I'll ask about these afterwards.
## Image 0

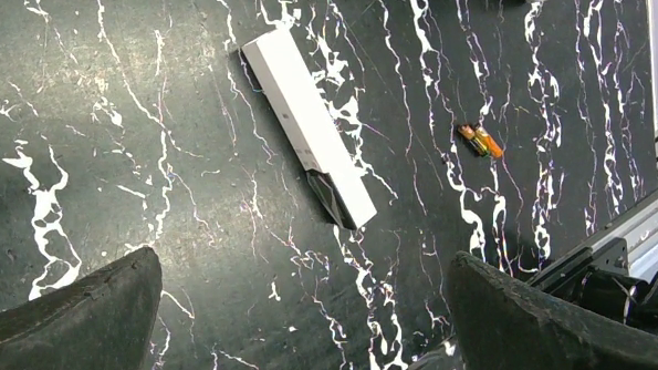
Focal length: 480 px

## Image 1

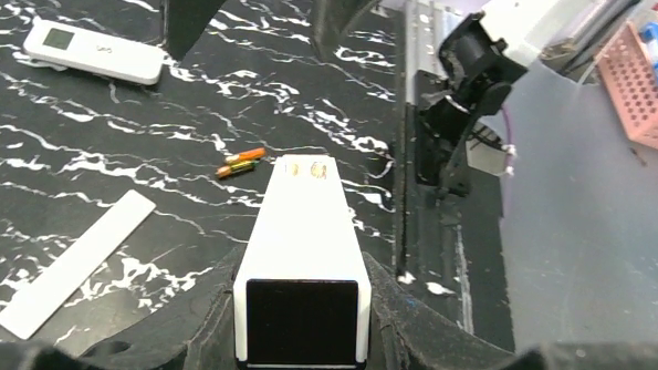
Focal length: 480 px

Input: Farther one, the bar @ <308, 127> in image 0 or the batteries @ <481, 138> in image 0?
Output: The batteries
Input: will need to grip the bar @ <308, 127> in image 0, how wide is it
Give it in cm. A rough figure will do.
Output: About 3 centimeters
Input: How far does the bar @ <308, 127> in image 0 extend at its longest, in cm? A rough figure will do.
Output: About 15 centimeters
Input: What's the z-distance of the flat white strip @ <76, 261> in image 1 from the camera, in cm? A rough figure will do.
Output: About 39 centimeters
